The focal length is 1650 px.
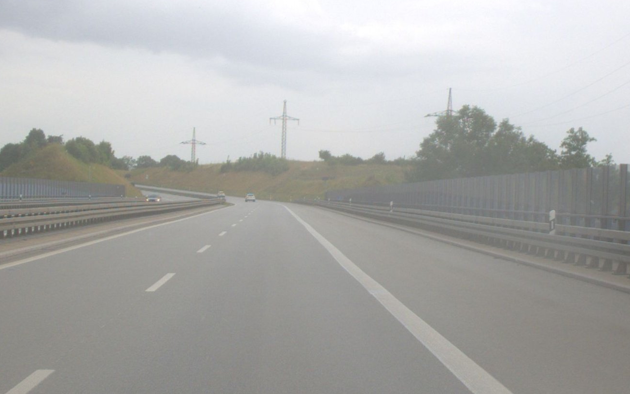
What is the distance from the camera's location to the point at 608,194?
40.7 metres

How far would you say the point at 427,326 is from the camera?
19216 millimetres

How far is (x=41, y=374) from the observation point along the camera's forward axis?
45.7ft

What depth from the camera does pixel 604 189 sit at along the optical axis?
40.7 meters

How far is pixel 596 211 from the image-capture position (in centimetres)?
4205

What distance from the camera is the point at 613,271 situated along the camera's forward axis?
3188 centimetres

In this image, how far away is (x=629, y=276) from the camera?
98.2ft

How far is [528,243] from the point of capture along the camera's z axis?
146 ft

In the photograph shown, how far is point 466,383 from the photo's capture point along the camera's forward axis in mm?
13700
